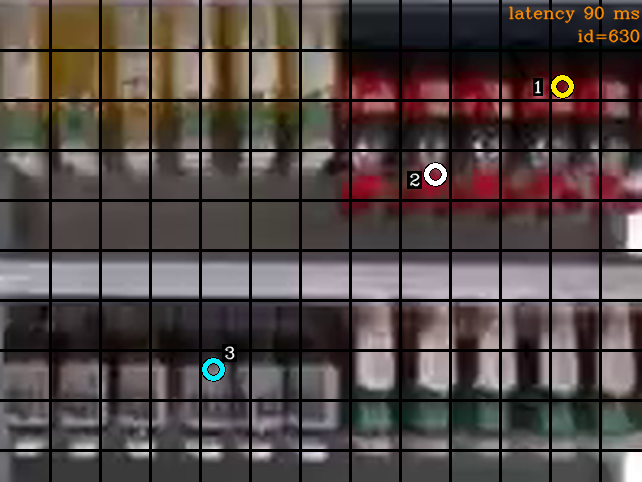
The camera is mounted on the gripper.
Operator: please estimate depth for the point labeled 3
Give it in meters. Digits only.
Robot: 1.36
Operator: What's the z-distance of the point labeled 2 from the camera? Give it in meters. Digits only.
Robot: 1.37
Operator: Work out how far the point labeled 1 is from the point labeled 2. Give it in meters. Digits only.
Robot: 0.18
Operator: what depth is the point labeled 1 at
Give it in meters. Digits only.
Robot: 1.35
